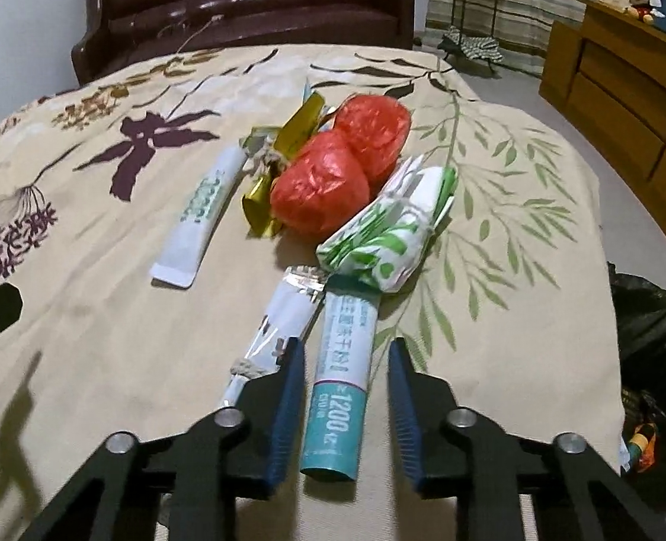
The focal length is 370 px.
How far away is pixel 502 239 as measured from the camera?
16.6cm

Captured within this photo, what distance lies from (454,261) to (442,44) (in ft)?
7.452

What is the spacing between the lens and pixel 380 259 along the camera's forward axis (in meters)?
0.138

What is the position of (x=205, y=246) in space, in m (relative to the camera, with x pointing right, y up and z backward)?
(-0.063, 0.012, -0.173)

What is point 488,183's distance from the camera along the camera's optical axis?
19.5 centimetres

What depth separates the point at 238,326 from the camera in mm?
146

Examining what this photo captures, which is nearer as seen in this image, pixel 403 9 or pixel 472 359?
pixel 472 359

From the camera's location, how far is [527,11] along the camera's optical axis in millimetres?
1586

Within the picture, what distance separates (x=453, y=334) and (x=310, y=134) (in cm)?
12.4

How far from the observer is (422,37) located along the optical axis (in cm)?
214.2

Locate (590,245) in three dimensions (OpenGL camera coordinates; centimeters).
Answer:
(14.0, 1.3, -16.4)

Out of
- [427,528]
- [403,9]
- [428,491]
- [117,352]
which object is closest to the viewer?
[428,491]

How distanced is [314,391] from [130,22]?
2426mm

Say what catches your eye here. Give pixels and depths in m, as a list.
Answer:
- white sachet (277, 333): 0.132 m
- table (111, 351): 0.138 m
- teal packet (339, 387): 0.114 m
- red bags (324, 185): 0.149 m
- green-leaf wrapper (395, 233): 0.145 m

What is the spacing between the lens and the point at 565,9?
1438 millimetres

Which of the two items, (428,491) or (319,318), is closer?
(428,491)

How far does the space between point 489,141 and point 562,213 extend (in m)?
0.082

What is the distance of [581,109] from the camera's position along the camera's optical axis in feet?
4.419
